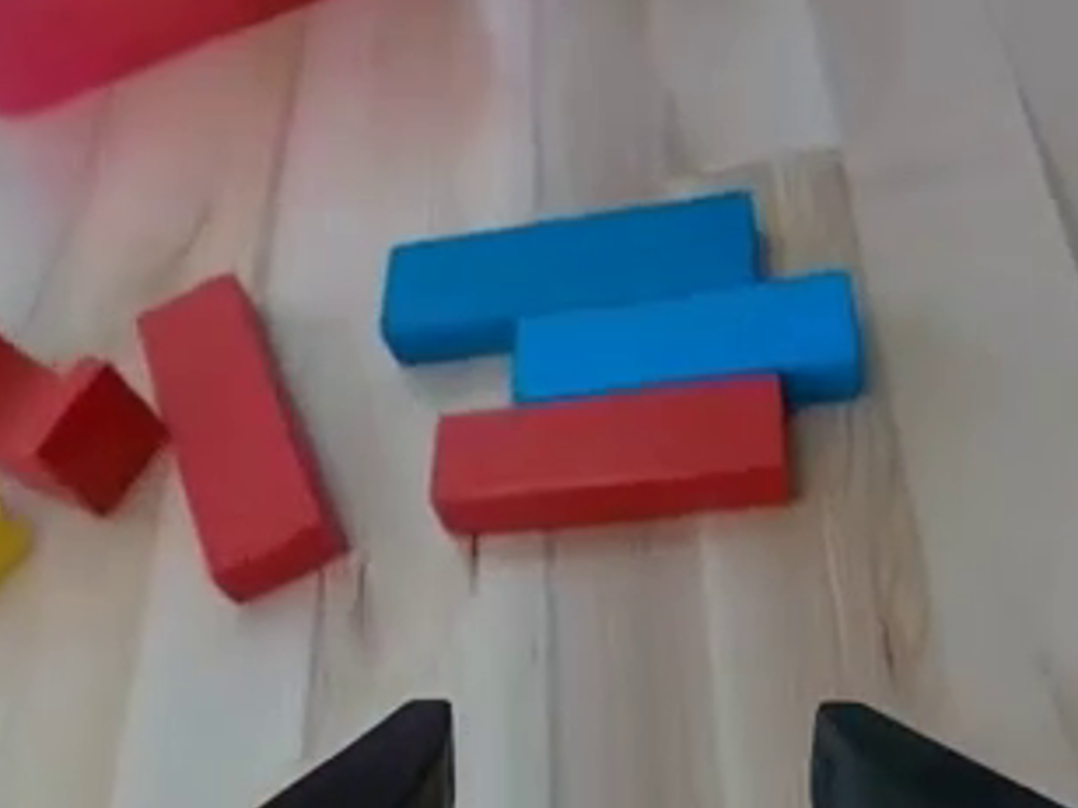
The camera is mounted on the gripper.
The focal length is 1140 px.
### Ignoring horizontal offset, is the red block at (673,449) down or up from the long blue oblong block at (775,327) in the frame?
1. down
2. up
1.

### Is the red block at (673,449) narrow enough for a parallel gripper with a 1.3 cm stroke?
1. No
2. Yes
1.

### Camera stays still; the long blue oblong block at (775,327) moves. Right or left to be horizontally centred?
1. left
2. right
1.

